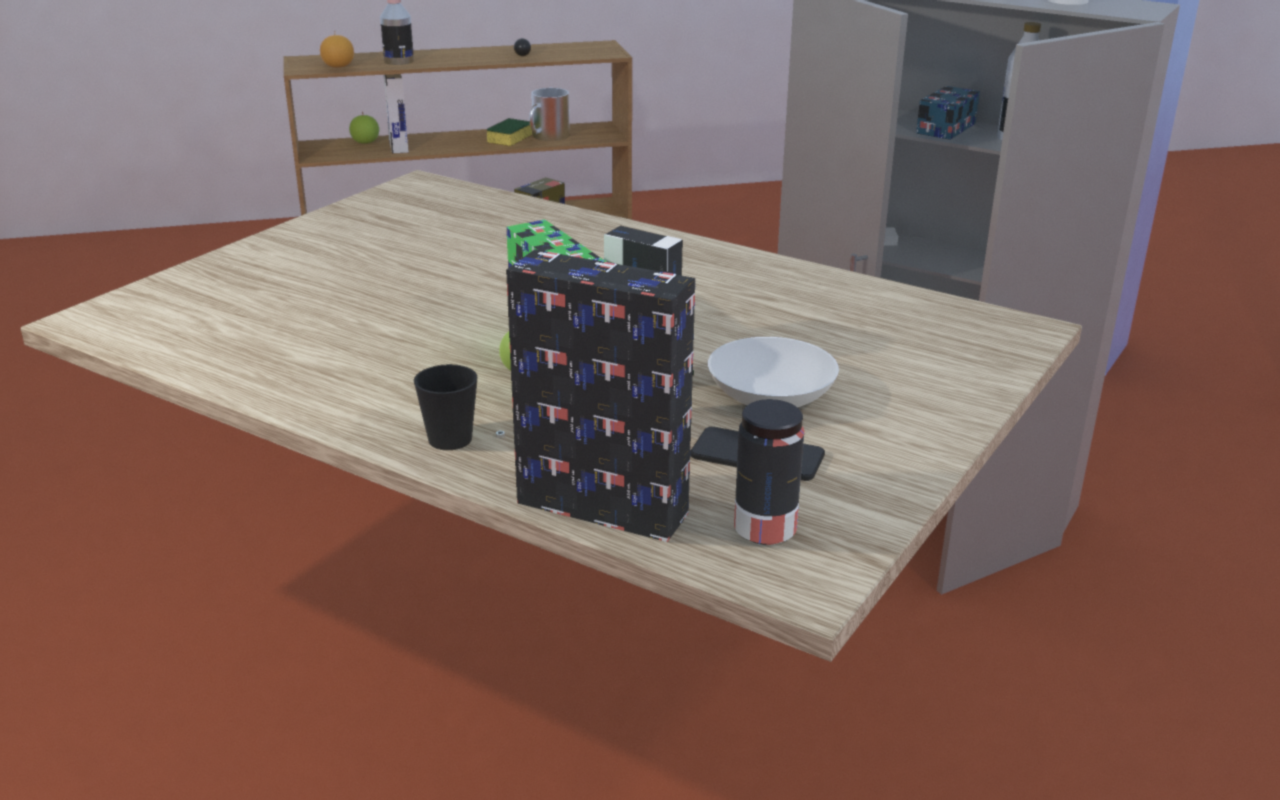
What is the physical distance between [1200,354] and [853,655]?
1645 mm

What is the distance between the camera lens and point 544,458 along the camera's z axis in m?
1.373

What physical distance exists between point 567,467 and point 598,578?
3.795ft

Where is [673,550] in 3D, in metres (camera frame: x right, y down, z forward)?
(0.035, 0.158, 1.342)

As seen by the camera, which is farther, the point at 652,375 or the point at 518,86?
the point at 518,86

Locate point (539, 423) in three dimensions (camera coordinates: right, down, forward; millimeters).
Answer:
(-107, 25, 1355)

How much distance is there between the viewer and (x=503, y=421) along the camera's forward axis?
1.582 meters

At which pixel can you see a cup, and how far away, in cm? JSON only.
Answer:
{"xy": [447, 408], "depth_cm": 148.3}

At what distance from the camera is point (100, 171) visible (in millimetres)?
4016

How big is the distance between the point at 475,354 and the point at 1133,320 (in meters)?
2.423

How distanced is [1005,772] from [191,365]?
1.389 meters

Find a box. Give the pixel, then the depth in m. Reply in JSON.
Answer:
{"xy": [602, 390], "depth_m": 1.301}

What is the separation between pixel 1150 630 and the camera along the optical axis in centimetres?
235.9

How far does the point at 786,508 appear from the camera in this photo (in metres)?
1.329

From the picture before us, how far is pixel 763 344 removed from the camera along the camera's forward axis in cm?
169.7

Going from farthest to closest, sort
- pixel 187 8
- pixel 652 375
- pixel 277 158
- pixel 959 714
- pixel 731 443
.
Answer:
pixel 277 158, pixel 187 8, pixel 959 714, pixel 731 443, pixel 652 375

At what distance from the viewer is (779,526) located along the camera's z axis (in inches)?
52.59

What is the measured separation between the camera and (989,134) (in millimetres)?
2426

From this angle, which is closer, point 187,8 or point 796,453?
point 796,453
